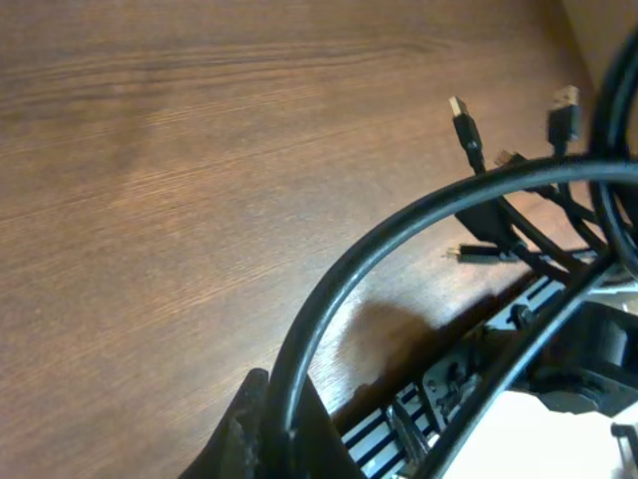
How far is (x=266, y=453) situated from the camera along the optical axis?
6.3 cm

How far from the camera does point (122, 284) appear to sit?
310mm

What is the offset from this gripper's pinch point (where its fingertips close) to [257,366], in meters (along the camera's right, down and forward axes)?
(-0.044, 0.073, 0.265)

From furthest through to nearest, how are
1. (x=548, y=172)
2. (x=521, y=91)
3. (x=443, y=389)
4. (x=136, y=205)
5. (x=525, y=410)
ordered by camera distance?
(x=521, y=91), (x=525, y=410), (x=443, y=389), (x=136, y=205), (x=548, y=172)

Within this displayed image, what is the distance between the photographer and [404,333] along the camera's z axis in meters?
0.459

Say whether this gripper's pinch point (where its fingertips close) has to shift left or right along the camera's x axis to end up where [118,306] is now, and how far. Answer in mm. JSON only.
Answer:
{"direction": "left", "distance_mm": 139}

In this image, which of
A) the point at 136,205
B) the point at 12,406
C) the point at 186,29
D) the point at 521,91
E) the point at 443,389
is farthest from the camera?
the point at 521,91

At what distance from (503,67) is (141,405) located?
2.140 ft

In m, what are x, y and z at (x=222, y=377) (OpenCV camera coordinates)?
(-0.078, 0.111, 0.342)

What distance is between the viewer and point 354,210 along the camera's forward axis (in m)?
0.448

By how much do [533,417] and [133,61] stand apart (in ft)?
1.929

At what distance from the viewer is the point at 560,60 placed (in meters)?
0.765

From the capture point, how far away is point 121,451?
0.954 ft

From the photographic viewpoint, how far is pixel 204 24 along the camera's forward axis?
1.261ft

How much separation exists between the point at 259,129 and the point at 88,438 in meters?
0.285

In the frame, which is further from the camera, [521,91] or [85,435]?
[521,91]

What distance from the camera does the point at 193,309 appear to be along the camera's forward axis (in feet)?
1.106

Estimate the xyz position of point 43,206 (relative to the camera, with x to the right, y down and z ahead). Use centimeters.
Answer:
(-19.4, -2.3, 28.8)

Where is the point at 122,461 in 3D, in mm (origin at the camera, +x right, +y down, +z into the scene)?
(-138, 156, 290)

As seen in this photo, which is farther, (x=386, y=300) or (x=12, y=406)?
(x=386, y=300)

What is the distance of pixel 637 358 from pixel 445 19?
0.466 m

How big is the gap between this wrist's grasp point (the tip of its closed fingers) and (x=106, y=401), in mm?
254

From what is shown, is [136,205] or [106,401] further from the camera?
[136,205]

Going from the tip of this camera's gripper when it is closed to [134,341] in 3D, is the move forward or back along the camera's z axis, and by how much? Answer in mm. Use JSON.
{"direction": "forward", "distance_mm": 213}

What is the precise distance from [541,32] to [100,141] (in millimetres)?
737

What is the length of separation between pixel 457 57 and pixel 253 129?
34.9 cm

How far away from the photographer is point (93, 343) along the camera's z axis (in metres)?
0.292
